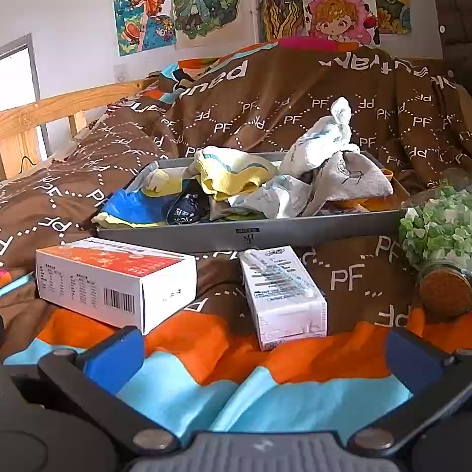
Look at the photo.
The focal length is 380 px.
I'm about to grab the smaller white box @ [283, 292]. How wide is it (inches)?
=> 2.2 inches
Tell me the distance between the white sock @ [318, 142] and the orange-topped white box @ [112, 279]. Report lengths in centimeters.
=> 28.0 centimeters
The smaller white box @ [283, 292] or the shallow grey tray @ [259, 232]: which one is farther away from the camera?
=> The shallow grey tray
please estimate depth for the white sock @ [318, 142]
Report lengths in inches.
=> 16.8 inches
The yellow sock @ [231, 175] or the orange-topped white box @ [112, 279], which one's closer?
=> The orange-topped white box
